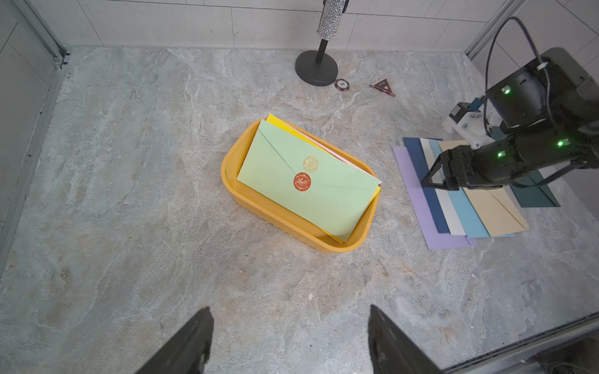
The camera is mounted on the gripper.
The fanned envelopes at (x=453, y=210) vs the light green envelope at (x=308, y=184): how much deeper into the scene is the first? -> About 6.7 cm further away.
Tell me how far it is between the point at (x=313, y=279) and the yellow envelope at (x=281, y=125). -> approx 23.7 cm
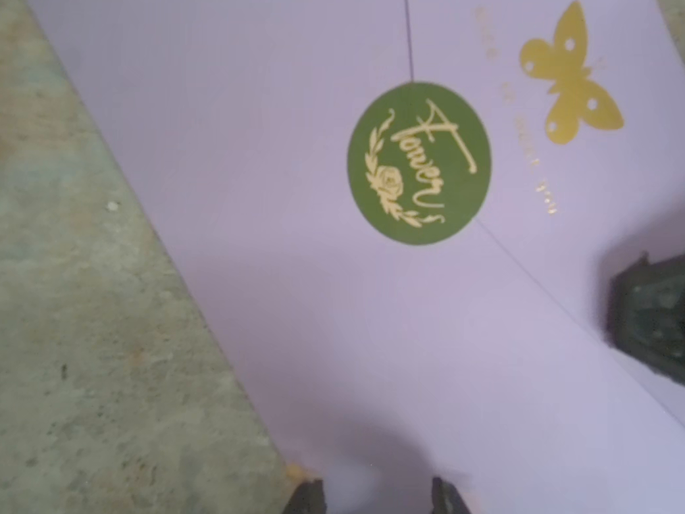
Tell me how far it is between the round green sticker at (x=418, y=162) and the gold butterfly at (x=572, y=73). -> approx 4.4 cm
